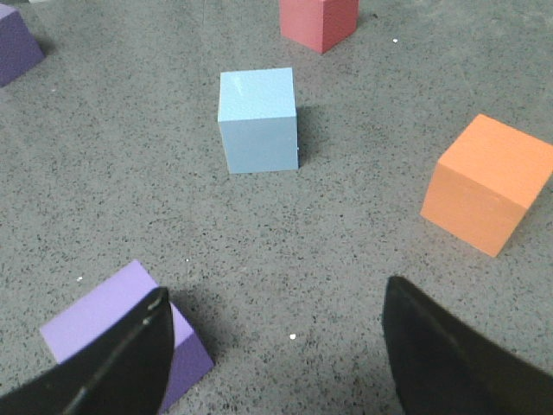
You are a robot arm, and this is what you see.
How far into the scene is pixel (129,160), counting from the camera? 15.2 inches.
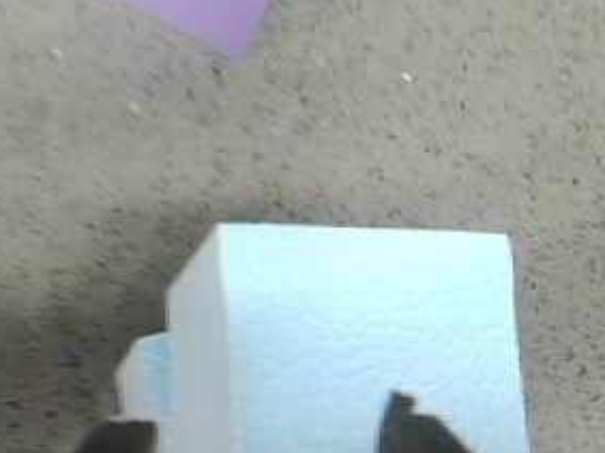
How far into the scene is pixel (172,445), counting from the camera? 9.3 inches.
